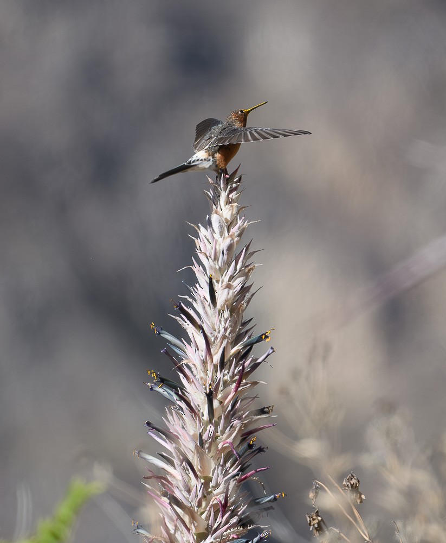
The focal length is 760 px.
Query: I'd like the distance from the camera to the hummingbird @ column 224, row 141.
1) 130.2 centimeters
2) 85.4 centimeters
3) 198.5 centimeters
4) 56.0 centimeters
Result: 2
